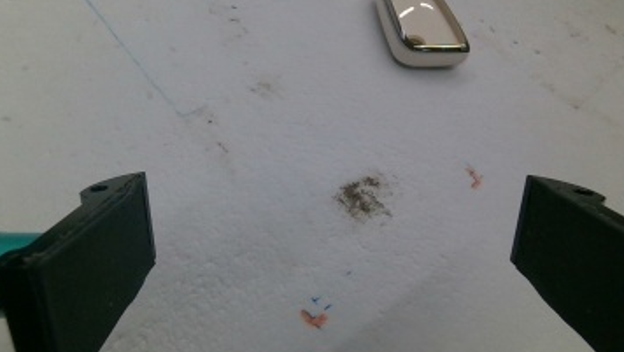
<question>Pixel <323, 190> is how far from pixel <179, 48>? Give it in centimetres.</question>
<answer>10.9 centimetres</answer>
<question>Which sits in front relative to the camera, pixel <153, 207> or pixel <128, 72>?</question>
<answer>pixel <153, 207></answer>
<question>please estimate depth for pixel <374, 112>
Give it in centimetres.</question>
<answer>19.2 centimetres</answer>
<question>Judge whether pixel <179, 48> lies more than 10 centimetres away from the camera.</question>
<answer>yes</answer>
